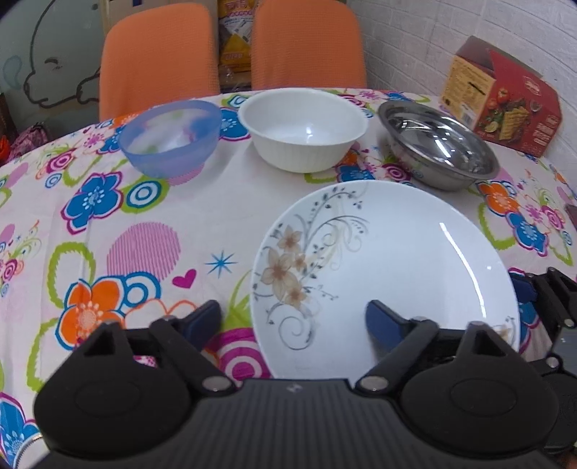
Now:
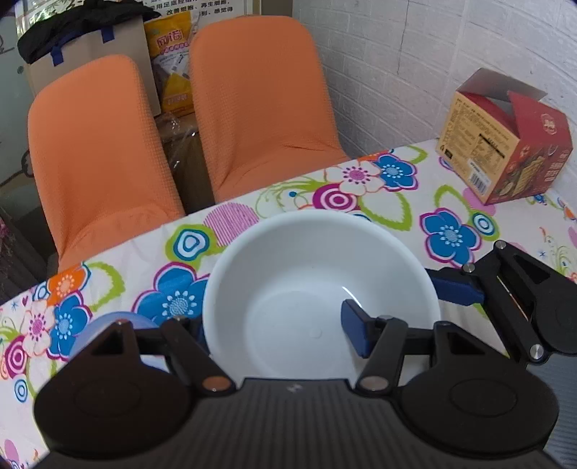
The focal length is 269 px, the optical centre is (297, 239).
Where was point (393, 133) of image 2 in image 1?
hidden
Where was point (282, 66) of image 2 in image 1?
[329, 39]
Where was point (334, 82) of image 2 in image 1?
[373, 66]
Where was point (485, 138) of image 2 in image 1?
[472, 83]
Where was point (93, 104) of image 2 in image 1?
[168, 35]
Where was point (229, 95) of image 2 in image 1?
[281, 52]
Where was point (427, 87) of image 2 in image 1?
[448, 72]
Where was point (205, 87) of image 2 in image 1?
[263, 42]
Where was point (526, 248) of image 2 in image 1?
[507, 171]
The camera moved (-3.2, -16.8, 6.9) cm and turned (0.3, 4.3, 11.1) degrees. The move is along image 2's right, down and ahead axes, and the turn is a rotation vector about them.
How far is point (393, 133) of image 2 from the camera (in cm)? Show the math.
Match in image 1: hidden, so can't triangulate
Depth by eye ≈ 70.3 cm
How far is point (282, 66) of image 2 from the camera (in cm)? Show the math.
Match in image 1: (329, 39)
Lens distortion: too large to triangulate
Depth by eye ≈ 59.5 cm
